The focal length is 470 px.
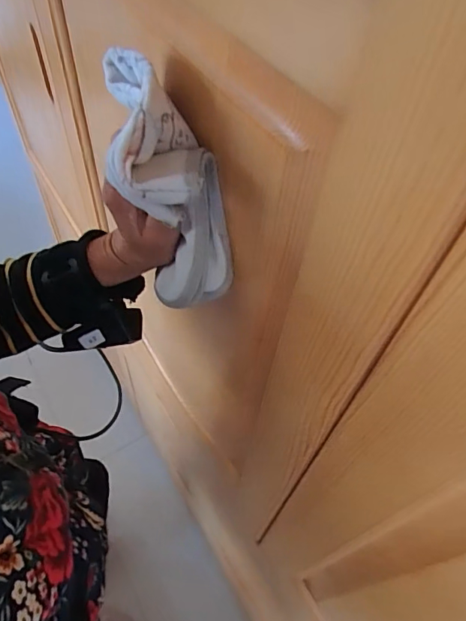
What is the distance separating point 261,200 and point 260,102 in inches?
2.39

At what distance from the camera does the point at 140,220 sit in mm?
315

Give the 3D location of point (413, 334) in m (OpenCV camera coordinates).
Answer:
(0.071, 0.009, 0.188)

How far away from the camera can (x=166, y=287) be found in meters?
0.354

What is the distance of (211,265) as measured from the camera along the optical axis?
1.071 feet

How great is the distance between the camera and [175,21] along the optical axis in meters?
0.254

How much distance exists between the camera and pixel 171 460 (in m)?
1.074

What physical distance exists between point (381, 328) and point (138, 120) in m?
0.160

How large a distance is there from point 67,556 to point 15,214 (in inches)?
86.33

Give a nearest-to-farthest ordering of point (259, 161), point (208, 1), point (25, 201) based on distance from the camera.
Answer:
point (208, 1) < point (259, 161) < point (25, 201)

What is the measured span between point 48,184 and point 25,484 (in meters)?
0.939

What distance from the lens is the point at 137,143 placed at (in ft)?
0.786

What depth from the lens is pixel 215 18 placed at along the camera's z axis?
213mm

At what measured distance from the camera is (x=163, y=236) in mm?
321

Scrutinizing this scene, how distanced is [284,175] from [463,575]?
22.6 cm

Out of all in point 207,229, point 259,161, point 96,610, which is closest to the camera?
point 259,161

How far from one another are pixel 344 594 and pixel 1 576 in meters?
0.326

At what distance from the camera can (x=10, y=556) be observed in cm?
24.9

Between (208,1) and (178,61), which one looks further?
(178,61)

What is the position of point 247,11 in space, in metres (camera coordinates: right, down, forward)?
(0.006, -0.127, 0.193)

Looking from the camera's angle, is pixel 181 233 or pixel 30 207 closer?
pixel 181 233

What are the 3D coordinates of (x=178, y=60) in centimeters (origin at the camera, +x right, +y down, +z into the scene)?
(-3.3, -15.1, 27.4)
